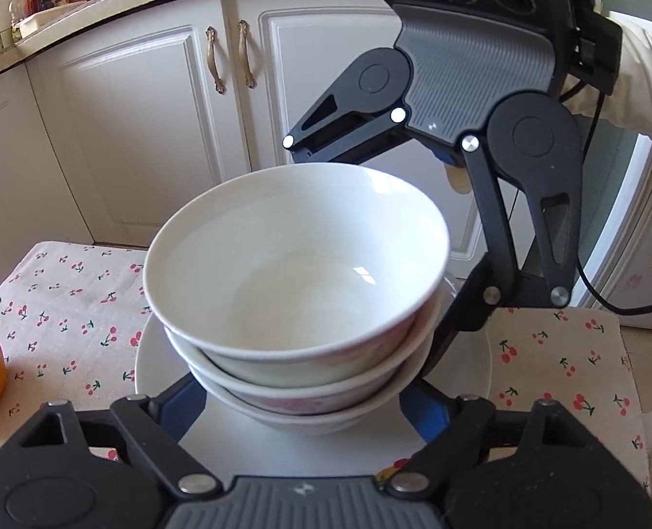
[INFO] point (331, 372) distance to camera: 90 mm.
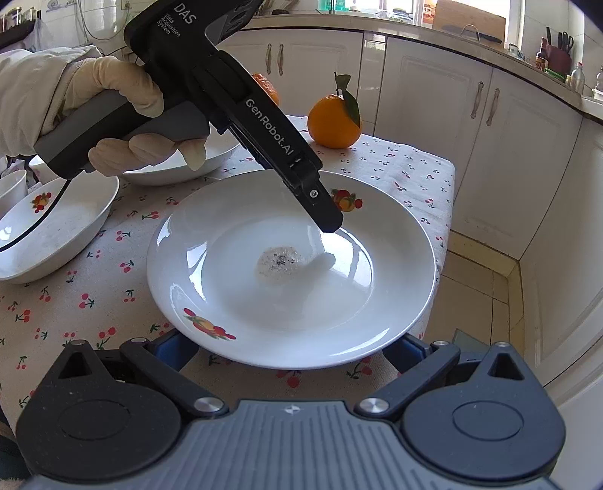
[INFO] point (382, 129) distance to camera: 942 mm.
